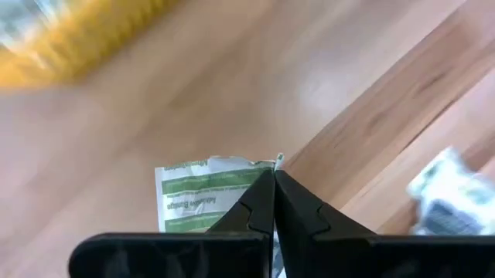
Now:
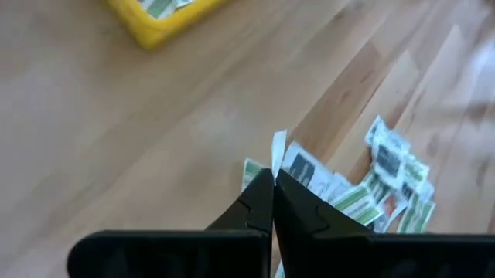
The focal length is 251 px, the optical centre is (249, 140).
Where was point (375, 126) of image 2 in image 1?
[435, 166]
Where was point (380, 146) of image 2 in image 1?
[437, 202]
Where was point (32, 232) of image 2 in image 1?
out of view
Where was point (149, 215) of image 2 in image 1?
hidden
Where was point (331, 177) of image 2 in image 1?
hidden
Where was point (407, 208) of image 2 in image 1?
out of view
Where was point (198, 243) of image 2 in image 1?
on the gripper
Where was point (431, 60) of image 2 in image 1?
out of view
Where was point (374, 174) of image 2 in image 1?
hidden
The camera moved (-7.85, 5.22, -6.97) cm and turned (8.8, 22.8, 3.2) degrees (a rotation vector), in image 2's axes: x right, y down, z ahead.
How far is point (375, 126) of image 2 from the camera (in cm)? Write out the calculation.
Same point in image 1: (435, 166)
Lens distortion: small
With the camera's turn undone = (435, 166) rotated by (-8.8, -22.8, -3.2) degrees = (315, 192)
Disparity in y = 192 - 126 = 66 px
Pixels from centre = 192 - 140 = 52 px
Depth = (focal length · move down - pixels from centre · move ahead) / disparity = (251 · 5.22 - 52 · (-6.97)) / 66 = (1310.22 - (-362.44)) / 66 = 1672.66 / 66 = 25.3 cm
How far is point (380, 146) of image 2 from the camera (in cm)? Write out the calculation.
Same point in image 1: (437, 202)
Lens distortion: small
With the camera's turn undone = (437, 202) rotated by (-8.8, -22.8, -3.2) degrees = (320, 223)
Disparity in y = 223 - 146 = 77 px
Pixels from centre = 223 - 140 = 83 px
Depth = (focal length · move down - pixels from centre · move ahead) / disparity = (251 · 5.22 - 83 · (-6.97)) / 77 = (1310.22 - (-578.51)) / 77 = 1888.73 / 77 = 24.5 cm
